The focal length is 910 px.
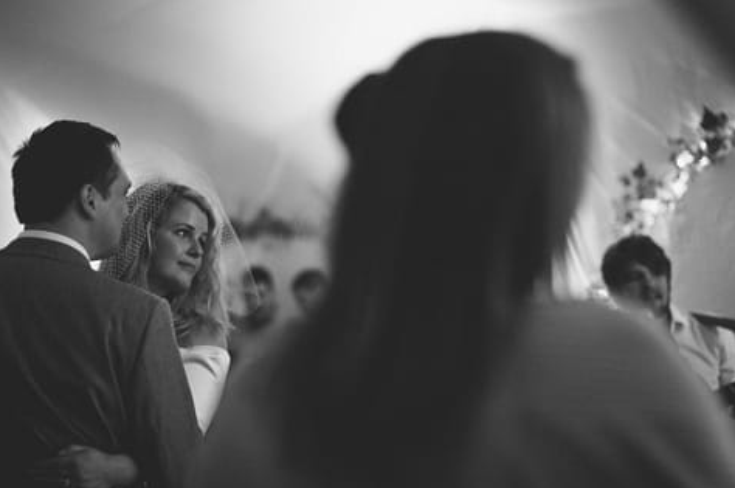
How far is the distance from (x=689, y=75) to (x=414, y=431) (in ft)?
11.3

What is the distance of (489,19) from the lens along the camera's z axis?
382 cm

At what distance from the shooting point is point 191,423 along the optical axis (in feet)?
4.72

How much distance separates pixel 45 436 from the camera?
1.37 metres

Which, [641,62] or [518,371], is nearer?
[518,371]

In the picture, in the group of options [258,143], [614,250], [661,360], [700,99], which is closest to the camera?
[661,360]

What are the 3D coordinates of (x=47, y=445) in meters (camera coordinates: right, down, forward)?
(-0.48, 0.30, 1.37)

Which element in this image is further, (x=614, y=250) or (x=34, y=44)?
(x=34, y=44)

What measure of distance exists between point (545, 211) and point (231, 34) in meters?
3.58

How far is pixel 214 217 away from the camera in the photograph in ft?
6.79

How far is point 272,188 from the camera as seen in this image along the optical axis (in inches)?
185

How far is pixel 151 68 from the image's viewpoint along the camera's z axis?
4102 mm

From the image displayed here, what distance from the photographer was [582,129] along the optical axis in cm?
60

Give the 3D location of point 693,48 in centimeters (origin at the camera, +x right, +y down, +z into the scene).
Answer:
(129, -77, 357)

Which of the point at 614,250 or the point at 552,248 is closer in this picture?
the point at 552,248

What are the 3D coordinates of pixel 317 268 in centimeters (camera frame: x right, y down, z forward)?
(-26, 13, 475)

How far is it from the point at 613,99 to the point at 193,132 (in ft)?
6.45

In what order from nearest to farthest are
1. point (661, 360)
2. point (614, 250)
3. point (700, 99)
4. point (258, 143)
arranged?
point (661, 360), point (614, 250), point (700, 99), point (258, 143)

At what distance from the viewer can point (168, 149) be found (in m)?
4.36

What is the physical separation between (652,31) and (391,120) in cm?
336

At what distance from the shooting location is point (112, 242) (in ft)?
5.24

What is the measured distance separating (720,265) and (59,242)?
2.91 m

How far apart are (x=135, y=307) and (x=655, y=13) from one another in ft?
9.41
